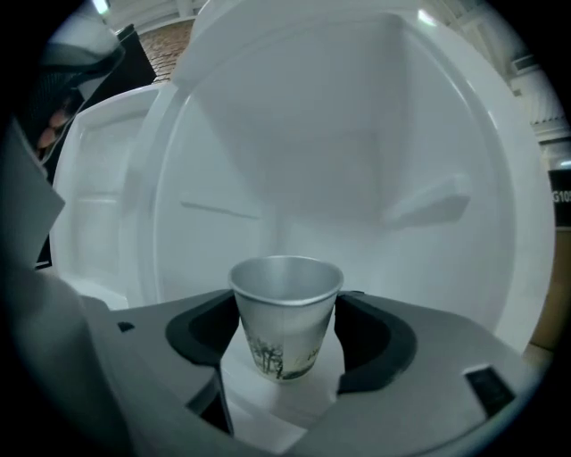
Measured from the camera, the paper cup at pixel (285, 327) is 6 cm away.
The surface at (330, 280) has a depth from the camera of 9 cm.
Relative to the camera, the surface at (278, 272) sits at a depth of 10 cm.
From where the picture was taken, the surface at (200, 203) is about 17 cm away.
